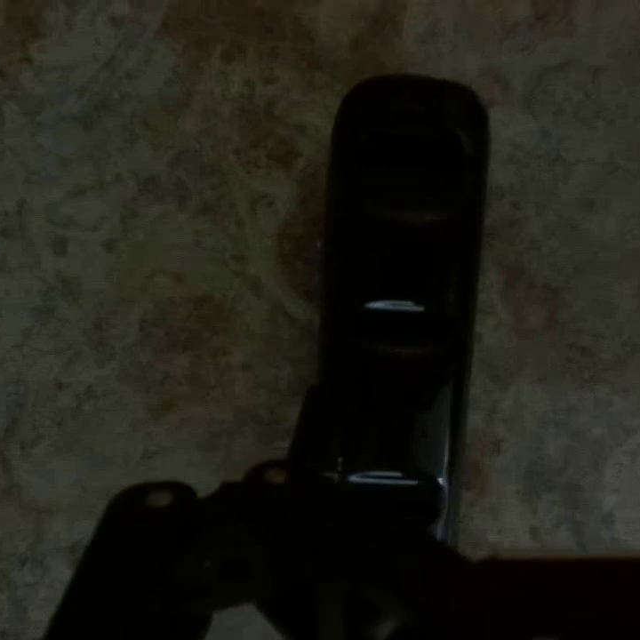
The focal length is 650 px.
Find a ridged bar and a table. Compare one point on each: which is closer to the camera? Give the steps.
Ridged bar: at (404, 267), depth: about 16.8 cm
Table: at (44, 312), depth: about 20.0 cm
Compare the depths: 16.8 < 20.0
Closer: ridged bar
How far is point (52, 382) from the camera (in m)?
0.202
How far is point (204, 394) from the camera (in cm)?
20.5
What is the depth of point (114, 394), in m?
0.204
